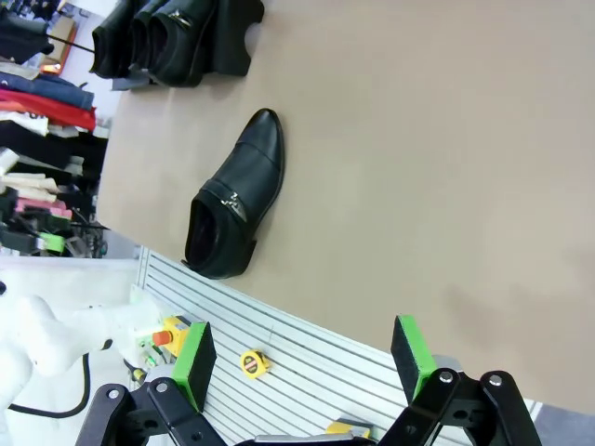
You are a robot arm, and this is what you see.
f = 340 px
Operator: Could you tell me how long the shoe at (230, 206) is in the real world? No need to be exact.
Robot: approximately 27 cm
